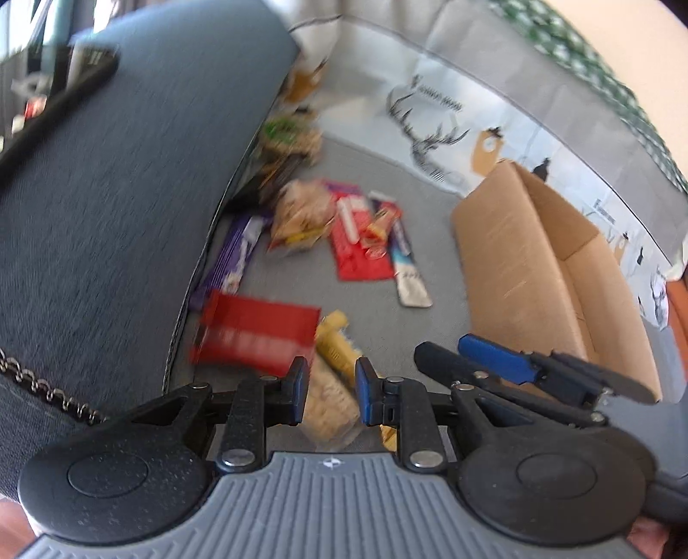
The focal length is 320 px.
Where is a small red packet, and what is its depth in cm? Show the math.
Position in the image: (259, 334)
Edges: (199, 325), (314, 346)
Apparent span = sqrt((314 - 199)**2 + (346 - 325)**2) = 117 px
True span ~ 8.0 cm
Depth = focal length * true span / apparent span = 320 * 8.0 / 117 = 21.9 cm
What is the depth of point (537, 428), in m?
0.063
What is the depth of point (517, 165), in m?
0.367
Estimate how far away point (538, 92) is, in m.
0.487
